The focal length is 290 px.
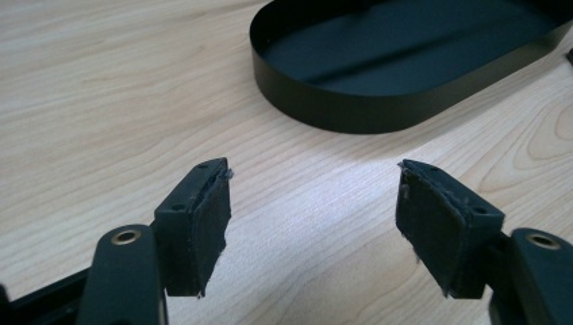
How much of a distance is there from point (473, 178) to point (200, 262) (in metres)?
0.16

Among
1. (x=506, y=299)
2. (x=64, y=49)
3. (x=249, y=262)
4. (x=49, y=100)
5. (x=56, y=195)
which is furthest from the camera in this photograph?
(x=64, y=49)

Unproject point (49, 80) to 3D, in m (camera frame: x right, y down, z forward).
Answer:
(-0.185, -0.064, 0.227)

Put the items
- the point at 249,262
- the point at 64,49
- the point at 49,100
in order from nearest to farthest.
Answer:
the point at 249,262 < the point at 49,100 < the point at 64,49

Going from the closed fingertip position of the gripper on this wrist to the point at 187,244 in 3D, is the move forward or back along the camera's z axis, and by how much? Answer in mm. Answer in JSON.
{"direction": "back", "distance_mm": 43}

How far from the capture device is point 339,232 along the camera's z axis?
0.14 meters

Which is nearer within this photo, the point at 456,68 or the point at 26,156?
the point at 26,156

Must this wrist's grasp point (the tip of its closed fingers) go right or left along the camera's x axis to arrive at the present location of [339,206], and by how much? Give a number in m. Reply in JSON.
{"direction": "right", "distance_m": 0.018}

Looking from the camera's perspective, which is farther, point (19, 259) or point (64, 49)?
point (64, 49)

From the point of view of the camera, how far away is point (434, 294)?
12.7 centimetres

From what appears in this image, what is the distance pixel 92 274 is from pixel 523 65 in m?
0.29

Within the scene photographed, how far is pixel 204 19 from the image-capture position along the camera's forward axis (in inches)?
11.26

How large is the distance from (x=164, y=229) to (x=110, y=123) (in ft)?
0.52

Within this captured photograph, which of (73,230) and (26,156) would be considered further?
(26,156)

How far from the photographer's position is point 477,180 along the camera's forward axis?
163mm

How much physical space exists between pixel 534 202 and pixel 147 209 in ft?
0.67

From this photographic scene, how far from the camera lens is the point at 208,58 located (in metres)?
0.24

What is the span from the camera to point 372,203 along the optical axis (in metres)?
0.15

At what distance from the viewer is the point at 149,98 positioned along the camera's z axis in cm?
21.1

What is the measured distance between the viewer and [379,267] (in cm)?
13.4

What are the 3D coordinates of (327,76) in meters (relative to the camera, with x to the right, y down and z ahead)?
(0.031, -0.065, 0.220)

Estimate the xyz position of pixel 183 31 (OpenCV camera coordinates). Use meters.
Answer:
(-0.096, -0.121, 0.271)

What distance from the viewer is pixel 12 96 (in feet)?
0.70

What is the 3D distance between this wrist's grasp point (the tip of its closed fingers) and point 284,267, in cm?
4.7

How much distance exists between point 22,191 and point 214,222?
148 millimetres

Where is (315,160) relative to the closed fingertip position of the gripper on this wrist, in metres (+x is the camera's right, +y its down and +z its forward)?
(0.007, -0.009, 0.060)

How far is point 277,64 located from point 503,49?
18.9 centimetres
